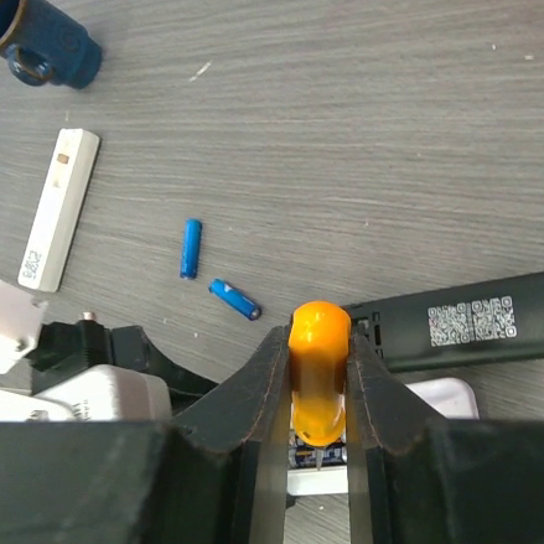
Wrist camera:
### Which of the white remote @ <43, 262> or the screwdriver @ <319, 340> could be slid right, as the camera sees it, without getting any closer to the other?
the screwdriver

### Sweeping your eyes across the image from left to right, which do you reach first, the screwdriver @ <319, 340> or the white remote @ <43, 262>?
the white remote

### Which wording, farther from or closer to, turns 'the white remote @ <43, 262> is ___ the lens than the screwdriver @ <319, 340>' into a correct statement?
farther from

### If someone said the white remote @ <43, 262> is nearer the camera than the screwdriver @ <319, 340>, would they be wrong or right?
wrong

